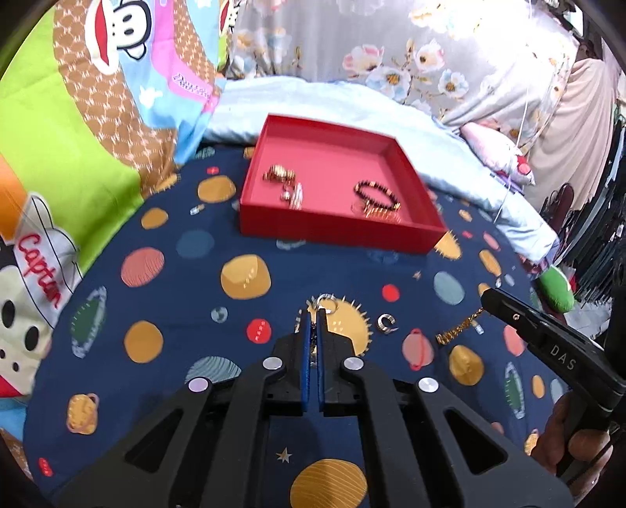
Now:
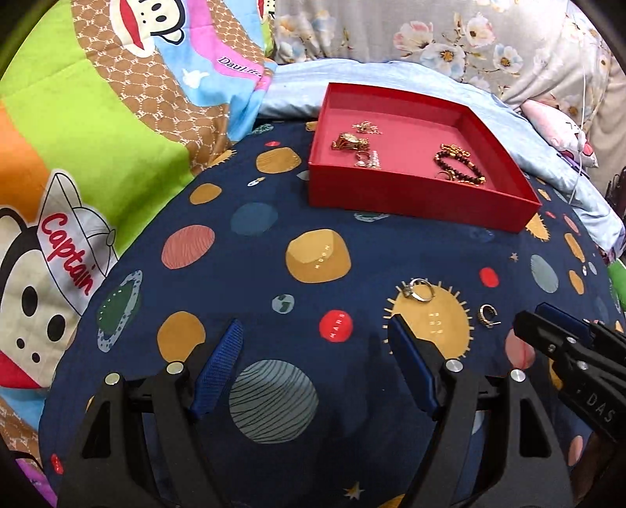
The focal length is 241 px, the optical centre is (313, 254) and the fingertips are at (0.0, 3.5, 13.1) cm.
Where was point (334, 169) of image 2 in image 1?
[260, 208]
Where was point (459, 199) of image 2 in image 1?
[367, 229]
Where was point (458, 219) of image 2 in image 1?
[368, 245]
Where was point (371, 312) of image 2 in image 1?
[285, 321]
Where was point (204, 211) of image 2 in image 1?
[154, 236]
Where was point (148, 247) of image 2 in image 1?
[108, 267]
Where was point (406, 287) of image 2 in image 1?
[315, 301]
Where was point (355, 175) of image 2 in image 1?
[276, 212]
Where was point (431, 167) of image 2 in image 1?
[350, 196]
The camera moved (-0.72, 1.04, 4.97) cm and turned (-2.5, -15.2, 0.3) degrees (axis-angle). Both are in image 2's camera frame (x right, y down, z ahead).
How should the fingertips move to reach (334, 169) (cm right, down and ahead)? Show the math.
Same point in image 1: (260, 208)
Lens distortion: too large to triangulate
Estimated depth ~ 17.6 cm
Right of the camera ~ 1.6 cm
Down from the camera ~ -6.5 cm
Offset = (right, down, depth) - fingertips = (1.6, -6.5, 17.6) - (0.0, 3.5, 13.1) = (1.6, -10.0, 4.5) cm
Between the fingers? no
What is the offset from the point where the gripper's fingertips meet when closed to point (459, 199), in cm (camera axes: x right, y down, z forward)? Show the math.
Same point in image 1: (367, 229)
Lens distortion: too large to triangulate
Estimated depth ~ 17.7 cm
Right of the camera ~ 12.7 cm
Down from the camera ~ -4.8 cm
Offset = (right, down, depth) - fingertips = (12.7, -4.8, 17.7) - (0.0, 3.5, 13.1) = (12.7, -8.3, 4.6) cm
Between the fingers? no
